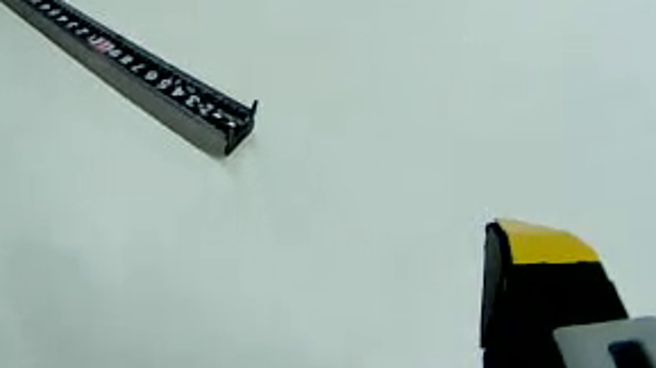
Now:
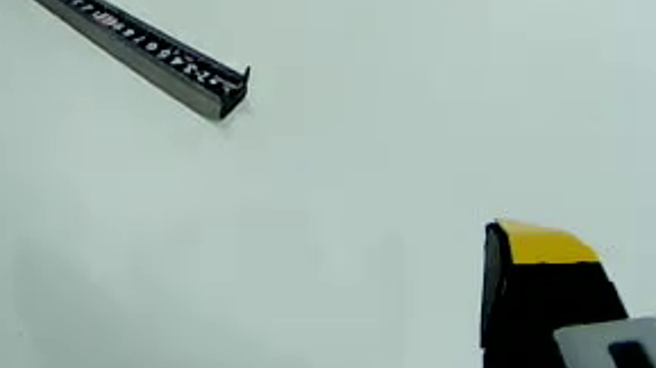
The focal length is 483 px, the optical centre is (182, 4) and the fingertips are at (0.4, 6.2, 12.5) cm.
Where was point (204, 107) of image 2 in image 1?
[208, 144]
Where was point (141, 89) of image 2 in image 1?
[141, 122]
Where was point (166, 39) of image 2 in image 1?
[167, 68]
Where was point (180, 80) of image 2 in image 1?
[182, 113]
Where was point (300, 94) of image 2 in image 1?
[310, 127]
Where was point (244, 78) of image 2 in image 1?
[250, 112]
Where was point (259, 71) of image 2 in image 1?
[267, 105]
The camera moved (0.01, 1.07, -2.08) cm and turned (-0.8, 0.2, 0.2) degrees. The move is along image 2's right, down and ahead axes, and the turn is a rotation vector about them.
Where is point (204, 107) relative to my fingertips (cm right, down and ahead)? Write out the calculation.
In image 1: (208, 144)
Lens distortion: small
Corrected for the turn = (208, 144) rotated by (0.8, -0.2, -0.2) degrees = (207, 137)
Shift in y = 137 - 107 = 30 px
Pixels from centre = 137 - 4 = 133 px
Depth = (focal length * move down - pixels from centre * move ahead) / shift = (483 * 1.07 - 133 * (-2.08)) / 30 = (516.81 - (-276.64)) / 30 = 793.45 / 30 = 26.4 cm
Right of the camera = (x - centre x) * depth / focal length = (204 - 182) * 26.4 / 483 = 1.2 cm
Down from the camera = (y - centre y) * depth / focal length = (107 - 4) * 26.4 / 483 = 5.6 cm
From the fingertips = (right, down, depth) - fingertips = (1.2, 5.6, 26.4) - (0.4, 6.2, 12.5) = (0.8, -0.6, 13.9) cm
Between the fingers? no
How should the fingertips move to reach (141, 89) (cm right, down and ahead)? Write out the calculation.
In image 1: (141, 122)
Lens distortion: small
Corrected for the turn = (141, 122) rotated by (0.8, -0.2, -0.2) degrees = (140, 115)
Shift in y = 115 - 89 = 26 px
Pixels from centre = 115 - 4 = 111 px
Depth = (focal length * move down - pixels from centre * move ahead) / shift = (483 * 1.07 - 111 * (-2.08)) / 26 = (516.81 - (-230.88)) / 26 = 747.69 / 26 = 28.8 cm
Right of the camera = (x - centre x) * depth / focal length = (141 - 182) * 28.8 / 483 = -2.4 cm
Down from the camera = (y - centre y) * depth / focal length = (89 - 4) * 28.8 / 483 = 5.1 cm
From the fingertips = (right, down, depth) - fingertips = (-2.4, 5.1, 28.8) - (0.4, 6.2, 12.5) = (-2.8, -1.1, 16.3) cm
Between the fingers? no
